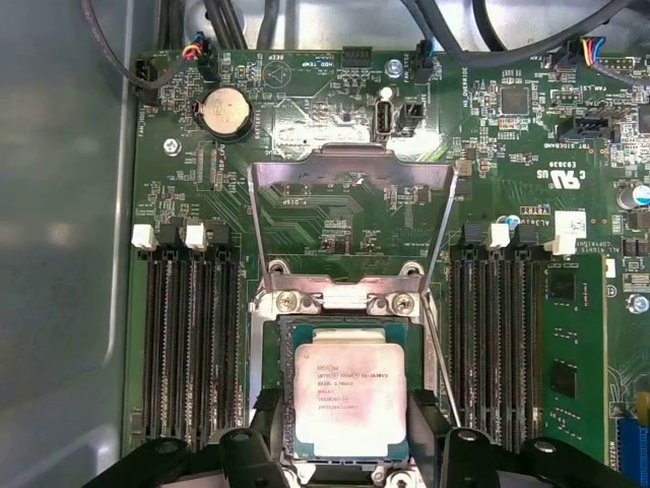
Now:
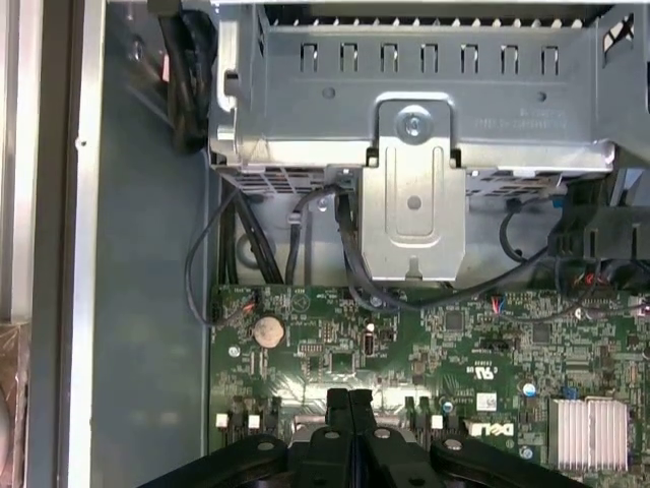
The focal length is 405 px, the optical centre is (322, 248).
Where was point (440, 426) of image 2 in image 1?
[504, 242]
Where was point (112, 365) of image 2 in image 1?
out of view
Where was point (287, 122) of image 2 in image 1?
out of view
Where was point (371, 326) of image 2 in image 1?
[387, 94]
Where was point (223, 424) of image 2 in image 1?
[146, 244]
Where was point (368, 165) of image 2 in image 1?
out of view
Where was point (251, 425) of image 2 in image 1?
[190, 242]
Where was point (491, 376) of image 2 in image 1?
[575, 184]
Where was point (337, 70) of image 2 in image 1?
out of view
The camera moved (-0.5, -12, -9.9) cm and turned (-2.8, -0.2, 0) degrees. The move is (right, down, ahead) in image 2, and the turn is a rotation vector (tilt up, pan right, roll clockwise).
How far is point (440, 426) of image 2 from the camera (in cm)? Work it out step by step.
Match in image 1: (504, 242)
Lens distortion: small
With the camera's turn undone = (504, 242) rotated by (2.8, 0.2, 0) degrees = (506, 222)
Parallax in y = 222 - 426 = -204 px
Pixels from centre = 222 - 248 = -26 px
Depth = (focal length × move down - pixels from centre × move ahead) / parallax = (405 × (-12) - (-26) × (-9.9)) / (-204) = (-4860 - 257.4) / (-204) = -5117.4 / (-204) = 25.1 cm
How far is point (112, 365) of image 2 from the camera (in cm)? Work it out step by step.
Match in image 1: out of view, so can't triangulate
Depth by eye ≈ 14.5 cm
